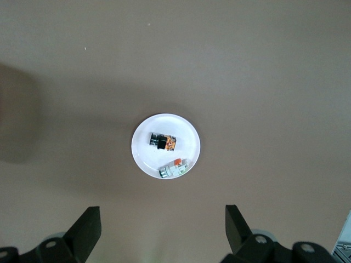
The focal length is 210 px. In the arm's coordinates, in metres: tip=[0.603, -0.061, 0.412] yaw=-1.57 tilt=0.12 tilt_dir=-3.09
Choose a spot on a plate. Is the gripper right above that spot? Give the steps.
Plate: pixel (184, 134)
Spot straight below the gripper: (170, 119)
Error right in the picture ~ 0.038 m
Error up in the picture ~ -0.045 m
Picture right, in the arm's axes = (cos(yaw), sin(yaw)) = (cos(-1.57), sin(-1.57)) = (0.001, -1.000)
Picture up, in the arm's axes = (-sin(yaw), cos(yaw)) = (1.000, 0.001)
Move = error right * picture right + error up * picture up = 0.038 * (0.001, -1.000) + (-0.045) * (1.000, 0.001) = (-0.045, -0.038) m
Target = tip + move = (0.603, -0.061) + (-0.045, -0.038) = (0.558, -0.099) m
Distance to move = sqrt((-0.045)**2 + (-0.038)**2) = 0.059 m
Lined up (within 0.02 m)? 0.059 >= 0.02, so no
